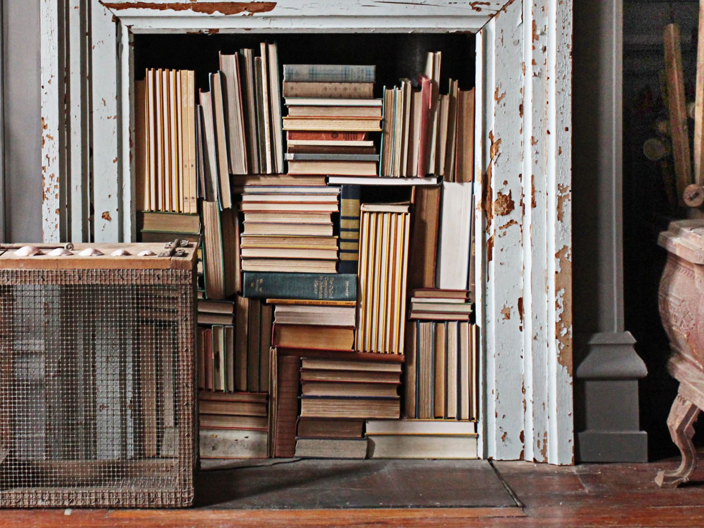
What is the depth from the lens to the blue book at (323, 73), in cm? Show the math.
Edges: (283, 72), (375, 73)
Physical size across the line of sight ≈ 23.9 cm
Size in pixels = sqrt((375 - 283)^2 + (73 - 72)^2) = 92 px
Focal length ≈ 870 px
Depth = focal length * physical size / size in pixels = 870 * 23.9 / 92 = 226.0 cm
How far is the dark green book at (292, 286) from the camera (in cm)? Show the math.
Edges: (243, 283), (356, 287)
Physical size across the line of sight ≈ 30.1 cm
Size in pixels = sqrt((356 - 243)^2 + (287 - 283)^2) = 113 px
Depth = focal length * physical size / size in pixels = 870 * 30.1 / 113 = 231.7 cm
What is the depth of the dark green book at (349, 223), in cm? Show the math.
Edges: (351, 184), (348, 273)
Physical size across the line of sight ≈ 23.4 cm
Size in pixels = sqrt((351 - 348)^2 + (273 - 184)^2) = 89 px
Depth = focal length * physical size / size in pixels = 870 * 23.4 / 89 = 228.7 cm
